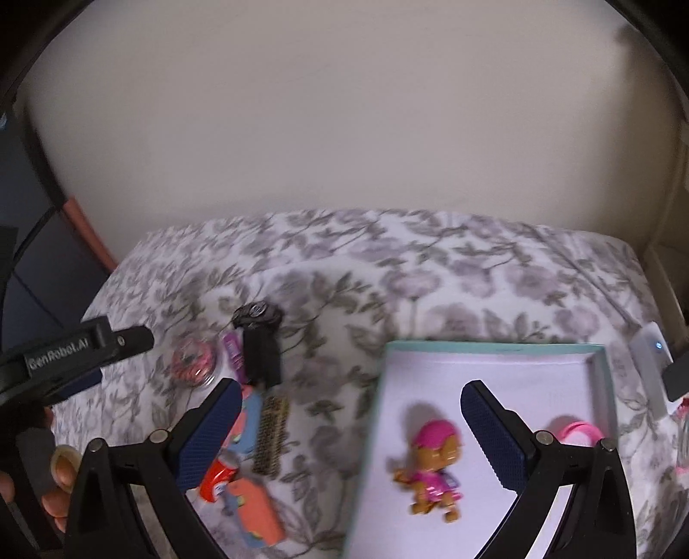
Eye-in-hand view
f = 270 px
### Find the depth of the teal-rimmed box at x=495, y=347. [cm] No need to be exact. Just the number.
21

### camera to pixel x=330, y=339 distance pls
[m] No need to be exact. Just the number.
0.29

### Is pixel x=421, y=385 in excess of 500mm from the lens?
no

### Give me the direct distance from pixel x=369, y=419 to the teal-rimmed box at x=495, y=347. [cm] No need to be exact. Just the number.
13

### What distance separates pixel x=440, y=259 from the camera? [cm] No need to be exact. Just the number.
32

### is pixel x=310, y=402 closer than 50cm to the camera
yes

